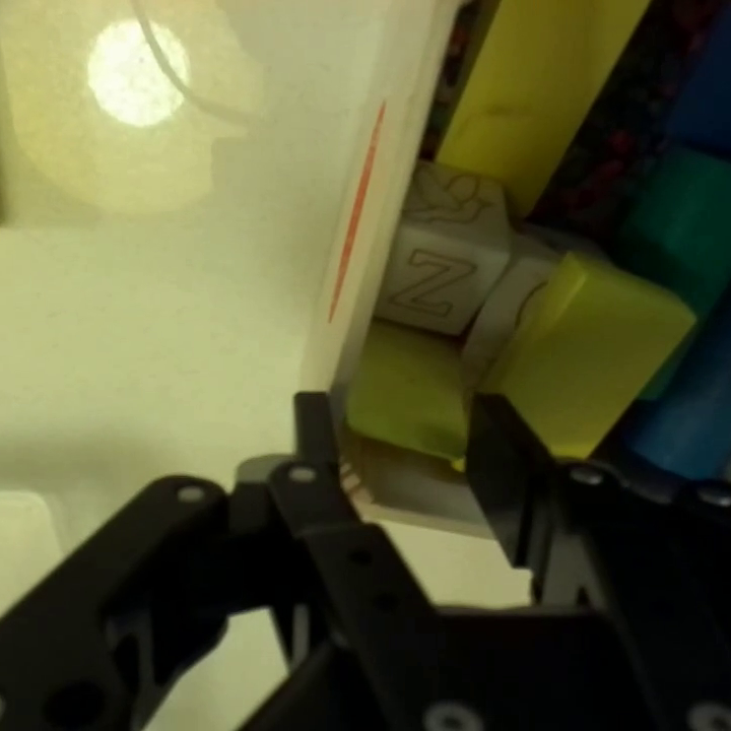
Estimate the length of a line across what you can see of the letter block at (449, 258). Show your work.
True span: about 3.9 cm
Edges: (429, 331), (473, 173)
Span in the image = sqrt((473 - 429)^2 + (331 - 173)^2) = 164 px
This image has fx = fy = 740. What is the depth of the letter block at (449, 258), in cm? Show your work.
Depth = focal length * true span / span in the image = 740 * 3.9 / 164 = 17.6 cm
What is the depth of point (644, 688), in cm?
7.5
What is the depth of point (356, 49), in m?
0.189
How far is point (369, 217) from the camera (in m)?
0.154
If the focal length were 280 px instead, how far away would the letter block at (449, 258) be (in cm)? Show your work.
Depth = focal length * true span / span in the image = 280 * 3.9 / 164 = 6.7 cm
